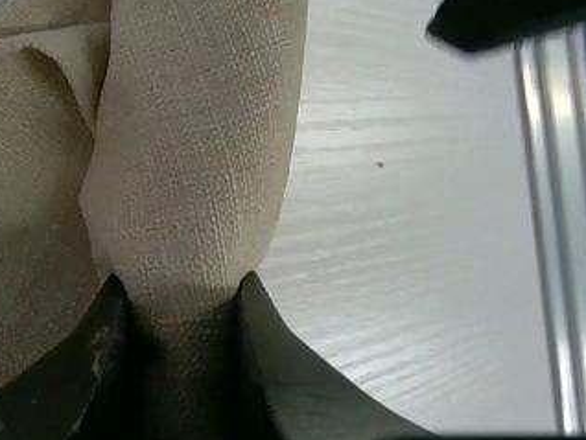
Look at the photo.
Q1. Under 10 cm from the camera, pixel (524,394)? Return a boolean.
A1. false

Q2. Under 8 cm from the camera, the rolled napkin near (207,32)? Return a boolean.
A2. false

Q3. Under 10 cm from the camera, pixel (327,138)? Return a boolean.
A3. false

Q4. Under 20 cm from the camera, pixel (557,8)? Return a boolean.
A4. true

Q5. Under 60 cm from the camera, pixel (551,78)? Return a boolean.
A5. true

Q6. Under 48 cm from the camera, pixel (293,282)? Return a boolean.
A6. true

